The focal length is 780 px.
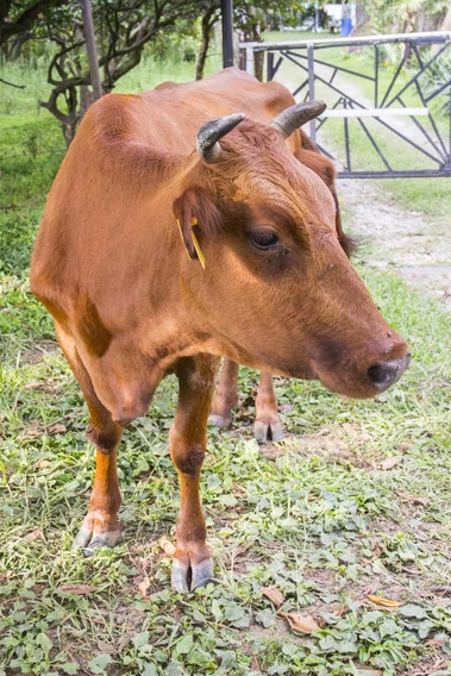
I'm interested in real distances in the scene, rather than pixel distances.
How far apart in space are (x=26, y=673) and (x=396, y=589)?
137 centimetres

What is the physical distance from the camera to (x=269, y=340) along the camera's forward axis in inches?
86.3

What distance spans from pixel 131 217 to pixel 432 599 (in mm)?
1780

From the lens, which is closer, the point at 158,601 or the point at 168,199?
the point at 168,199

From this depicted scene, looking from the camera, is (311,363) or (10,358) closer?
(311,363)

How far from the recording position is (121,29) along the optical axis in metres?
10.1

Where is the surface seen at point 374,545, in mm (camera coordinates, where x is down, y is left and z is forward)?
(853, -611, 3210)

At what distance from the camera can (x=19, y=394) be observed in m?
4.33

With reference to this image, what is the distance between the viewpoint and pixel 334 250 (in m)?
2.11

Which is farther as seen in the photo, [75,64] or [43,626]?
[75,64]

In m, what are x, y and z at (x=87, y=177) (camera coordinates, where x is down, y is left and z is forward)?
(-0.55, 0.48, 2.69)

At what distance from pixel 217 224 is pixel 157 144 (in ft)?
3.08

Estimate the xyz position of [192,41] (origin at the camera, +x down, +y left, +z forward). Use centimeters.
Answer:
(-486, 55, 1273)

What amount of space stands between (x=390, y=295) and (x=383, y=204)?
12.2 feet

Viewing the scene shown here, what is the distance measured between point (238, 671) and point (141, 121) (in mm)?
1953

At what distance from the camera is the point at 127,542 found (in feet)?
10.6

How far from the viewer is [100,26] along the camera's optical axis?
381 inches

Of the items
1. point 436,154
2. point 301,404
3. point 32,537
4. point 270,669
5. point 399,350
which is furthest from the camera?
point 436,154

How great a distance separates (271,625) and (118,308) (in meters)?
1.24

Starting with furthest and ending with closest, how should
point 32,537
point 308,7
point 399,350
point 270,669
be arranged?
point 308,7 > point 32,537 > point 270,669 > point 399,350

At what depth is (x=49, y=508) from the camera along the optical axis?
340 centimetres

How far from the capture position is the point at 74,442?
3.95 metres

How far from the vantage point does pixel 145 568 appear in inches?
121
